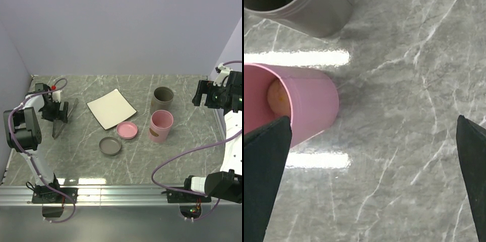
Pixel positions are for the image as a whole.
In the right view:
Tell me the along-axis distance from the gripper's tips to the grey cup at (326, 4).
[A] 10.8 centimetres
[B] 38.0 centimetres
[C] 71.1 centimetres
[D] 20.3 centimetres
D
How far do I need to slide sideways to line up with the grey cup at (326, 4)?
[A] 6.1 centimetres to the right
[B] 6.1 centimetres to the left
B
